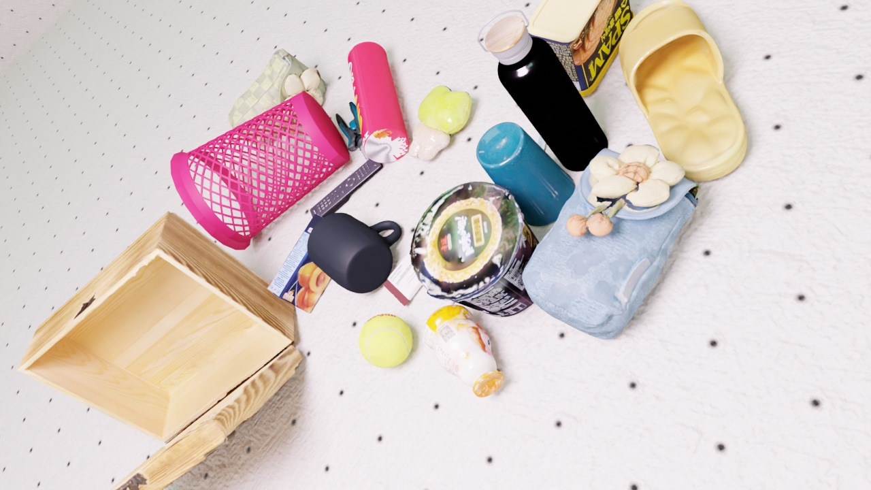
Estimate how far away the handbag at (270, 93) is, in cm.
110.6
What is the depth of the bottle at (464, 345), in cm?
68.5
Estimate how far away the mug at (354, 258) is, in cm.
84.7
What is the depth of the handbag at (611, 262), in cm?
61.6
